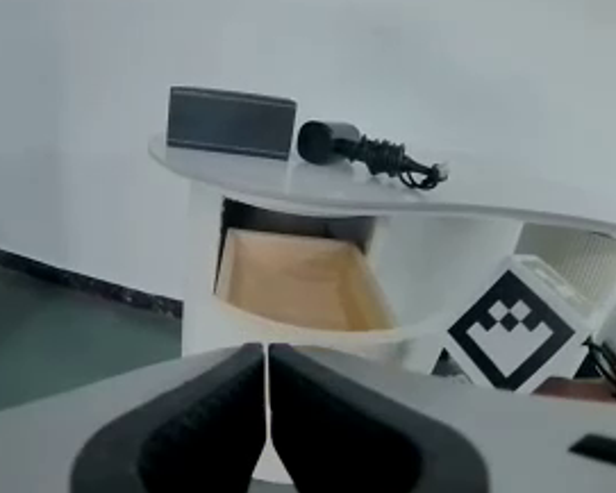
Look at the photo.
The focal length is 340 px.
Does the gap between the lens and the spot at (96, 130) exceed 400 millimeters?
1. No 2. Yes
2.

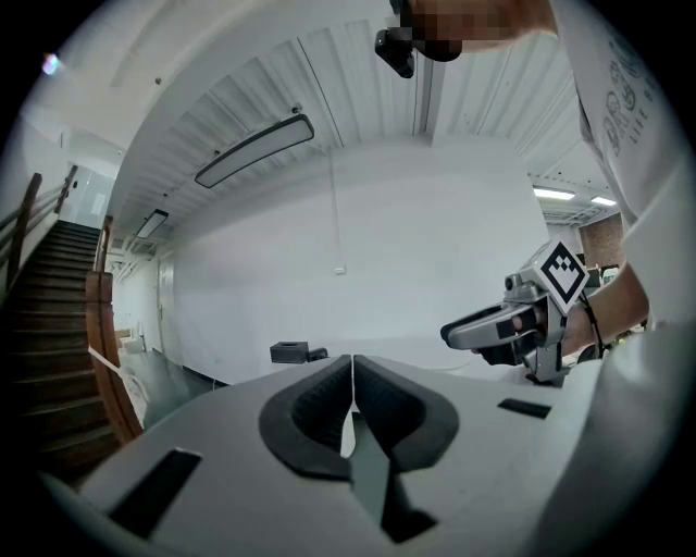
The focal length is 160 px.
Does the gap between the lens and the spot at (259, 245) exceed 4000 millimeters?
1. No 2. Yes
1.

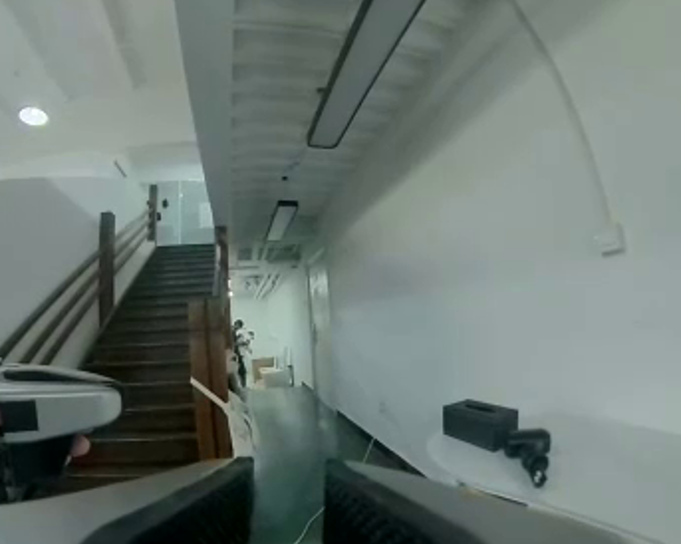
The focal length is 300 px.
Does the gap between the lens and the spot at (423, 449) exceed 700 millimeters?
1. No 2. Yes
2.

